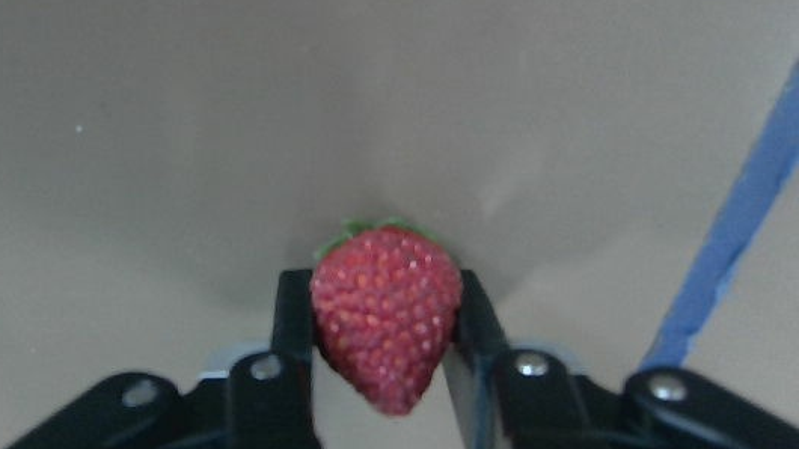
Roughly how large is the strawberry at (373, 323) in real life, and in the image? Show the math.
Actual size ≈ 3.2 cm
Edge pixels: (346, 379), (420, 230)
Size in pixels = √((420 − 346)² + (379 − 230)²) = 166 px
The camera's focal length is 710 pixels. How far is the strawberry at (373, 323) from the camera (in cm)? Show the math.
Distance from the camera = focal length × actual size ÷ size in pixels = 710 × 3.2 ÷ 166 = 13.7 cm
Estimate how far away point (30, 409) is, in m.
0.18
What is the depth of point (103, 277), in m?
0.15
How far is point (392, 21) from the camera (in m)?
0.12
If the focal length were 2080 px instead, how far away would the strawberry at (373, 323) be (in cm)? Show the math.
Distance from the camera = focal length × actual size ÷ size in pixels = 2080 × 3.2 ÷ 166 = 40.1 cm
